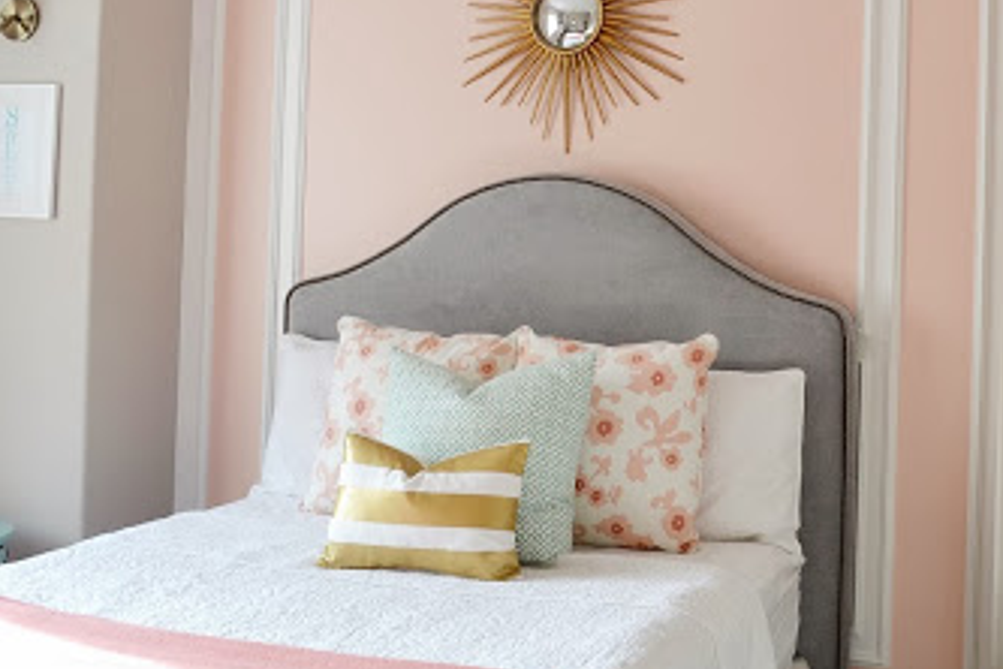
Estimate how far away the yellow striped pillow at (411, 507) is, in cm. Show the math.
Opposite edges: (333, 507), (519, 507)
Physical span: about 36.2 cm
Span in pixels = 519 - 333 = 186 px
Focal length: about 1480 px
Depth = focal length * physical span / span in pixels = 1480 * 36.2 / 186 = 288.0 cm
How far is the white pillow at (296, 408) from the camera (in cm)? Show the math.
Opposite edges: (308, 338), (284, 499)
Physical span: about 39.6 cm
Span in pixels = sqrt((308 - 284)^2 + (499 - 338)^2) = 163 px
Depth = focal length * physical span / span in pixels = 1480 * 39.6 / 163 = 359.6 cm
